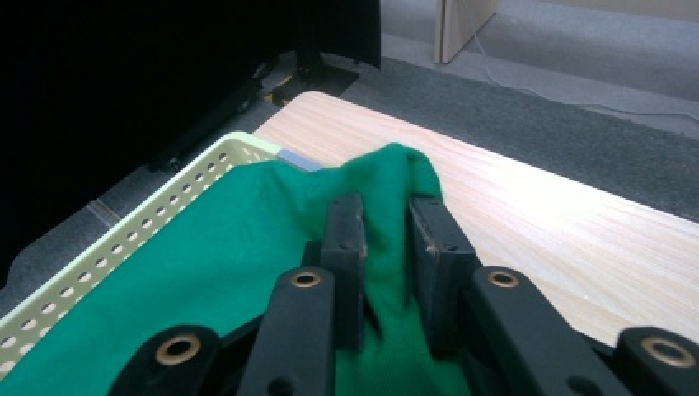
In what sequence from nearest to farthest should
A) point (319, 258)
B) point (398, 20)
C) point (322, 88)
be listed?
1. point (319, 258)
2. point (322, 88)
3. point (398, 20)

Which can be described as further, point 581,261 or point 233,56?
point 233,56

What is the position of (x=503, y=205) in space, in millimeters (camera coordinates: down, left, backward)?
(7, -152, -352)

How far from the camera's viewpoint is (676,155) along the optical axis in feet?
3.902

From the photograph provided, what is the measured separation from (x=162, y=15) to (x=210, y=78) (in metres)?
0.272

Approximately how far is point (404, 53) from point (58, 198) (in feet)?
5.051

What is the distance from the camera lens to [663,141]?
1.235m

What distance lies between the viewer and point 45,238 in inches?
51.28

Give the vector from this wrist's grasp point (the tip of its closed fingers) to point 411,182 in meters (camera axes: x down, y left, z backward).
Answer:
(-0.012, -0.013, -0.012)

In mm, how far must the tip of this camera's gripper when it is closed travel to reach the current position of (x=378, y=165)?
25

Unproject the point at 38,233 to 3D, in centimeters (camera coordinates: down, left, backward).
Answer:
(10.8, 96.7, -110.7)

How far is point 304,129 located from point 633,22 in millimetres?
2018

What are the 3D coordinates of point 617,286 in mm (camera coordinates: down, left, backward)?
(71, -217, -288)

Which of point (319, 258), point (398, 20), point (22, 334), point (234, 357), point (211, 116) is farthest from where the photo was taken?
point (398, 20)

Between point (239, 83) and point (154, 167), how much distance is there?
1.565 ft

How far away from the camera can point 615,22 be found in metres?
1.714

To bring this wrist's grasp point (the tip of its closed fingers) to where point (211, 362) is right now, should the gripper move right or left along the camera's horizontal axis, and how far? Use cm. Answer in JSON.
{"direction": "left", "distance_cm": 3.0}

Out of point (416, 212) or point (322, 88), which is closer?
point (416, 212)

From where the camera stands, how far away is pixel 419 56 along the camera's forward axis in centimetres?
174.7

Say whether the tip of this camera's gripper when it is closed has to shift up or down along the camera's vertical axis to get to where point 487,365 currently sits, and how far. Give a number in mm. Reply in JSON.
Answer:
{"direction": "down", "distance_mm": 24}

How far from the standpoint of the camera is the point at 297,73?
65.57 inches

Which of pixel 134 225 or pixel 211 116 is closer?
pixel 134 225

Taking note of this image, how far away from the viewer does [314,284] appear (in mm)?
68

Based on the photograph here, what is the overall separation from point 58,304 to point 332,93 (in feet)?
4.792

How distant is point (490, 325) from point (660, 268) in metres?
0.331

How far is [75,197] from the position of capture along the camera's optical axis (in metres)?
1.149

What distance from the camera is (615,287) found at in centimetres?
28.8
